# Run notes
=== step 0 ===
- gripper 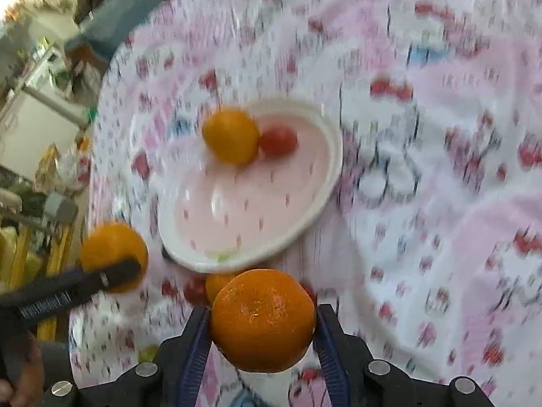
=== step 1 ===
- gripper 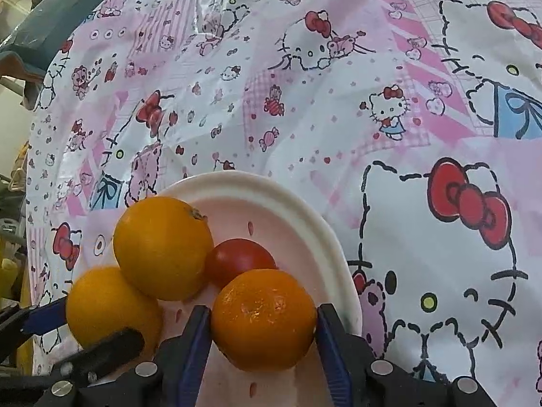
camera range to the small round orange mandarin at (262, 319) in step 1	10.4 cm.
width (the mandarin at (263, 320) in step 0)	4.0 cm.
